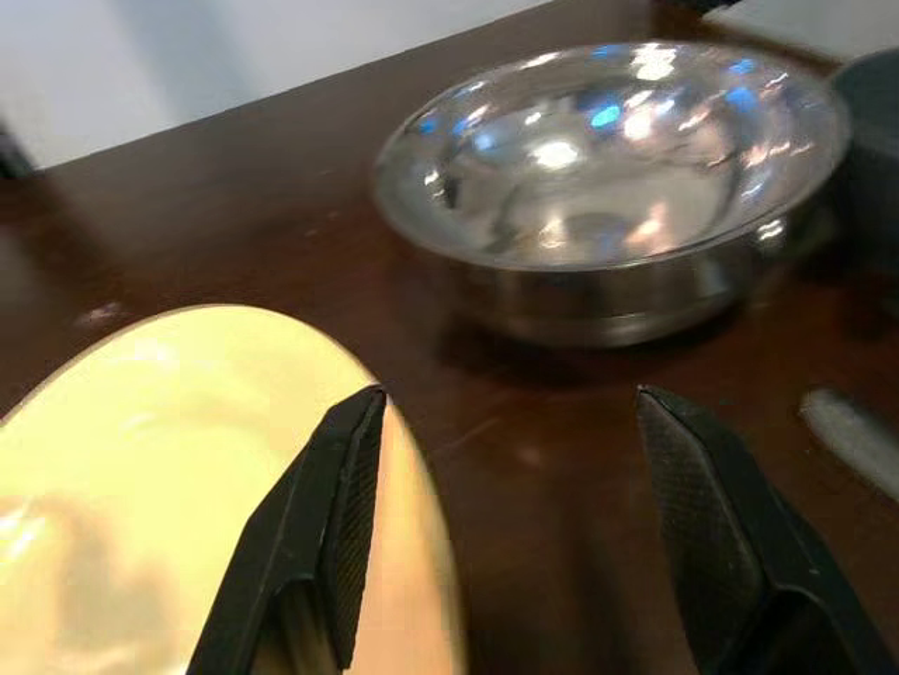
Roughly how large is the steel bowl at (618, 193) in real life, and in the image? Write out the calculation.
Actual span ≈ 13.1 cm
Endpoints: (397, 231), (842, 156)
Span in the image = sqrt((842 - 397)^2 + (231 - 156)^2) = 451 px
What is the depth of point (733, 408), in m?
0.183
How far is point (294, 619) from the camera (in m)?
0.066
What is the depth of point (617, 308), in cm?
17.1
